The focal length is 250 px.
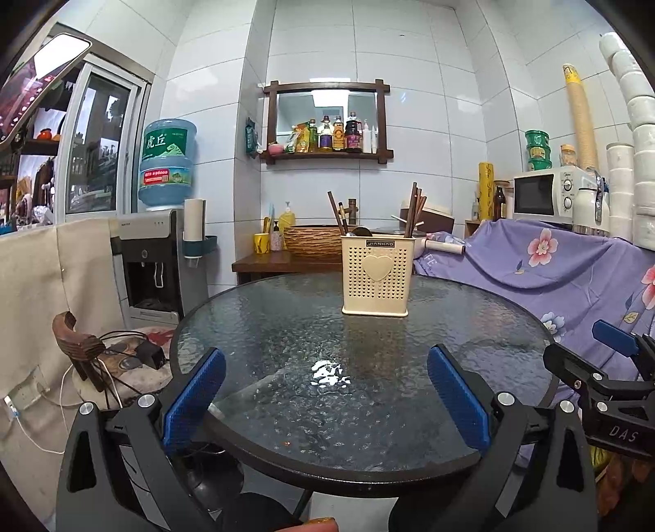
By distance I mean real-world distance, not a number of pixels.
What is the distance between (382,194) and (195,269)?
1.10 metres

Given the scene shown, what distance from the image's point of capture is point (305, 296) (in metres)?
0.62

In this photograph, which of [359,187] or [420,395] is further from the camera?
[359,187]

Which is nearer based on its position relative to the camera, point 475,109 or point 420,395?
point 420,395

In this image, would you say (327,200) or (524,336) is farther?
(327,200)

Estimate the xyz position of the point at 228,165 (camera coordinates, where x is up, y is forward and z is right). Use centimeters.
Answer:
(50.5, 102.1, -45.9)

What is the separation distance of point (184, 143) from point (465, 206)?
5.296ft

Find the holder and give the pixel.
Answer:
(377, 278)

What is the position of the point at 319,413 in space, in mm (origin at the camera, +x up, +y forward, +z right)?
(-145, 235, -8)

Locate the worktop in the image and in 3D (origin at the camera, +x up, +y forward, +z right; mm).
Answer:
(286, 339), at (-107, 400, -67)

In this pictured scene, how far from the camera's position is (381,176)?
139.4 centimetres

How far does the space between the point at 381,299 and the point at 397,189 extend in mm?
1124

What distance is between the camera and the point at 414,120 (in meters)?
1.29

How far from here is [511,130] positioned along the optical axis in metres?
0.99

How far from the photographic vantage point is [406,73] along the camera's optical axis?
120.9cm

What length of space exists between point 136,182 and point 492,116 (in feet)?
6.94

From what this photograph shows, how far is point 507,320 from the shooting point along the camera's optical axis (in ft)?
1.43

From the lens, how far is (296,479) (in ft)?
0.50

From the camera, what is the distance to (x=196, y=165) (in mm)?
1019
